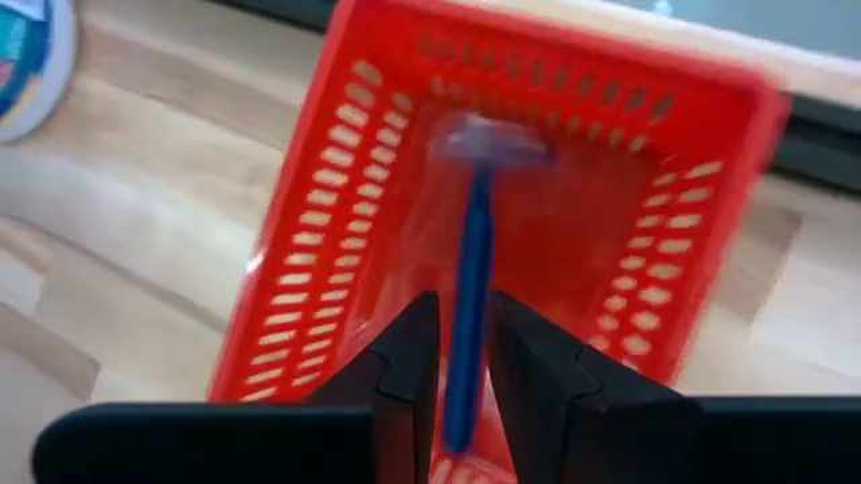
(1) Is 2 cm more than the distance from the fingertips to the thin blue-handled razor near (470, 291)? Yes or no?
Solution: No
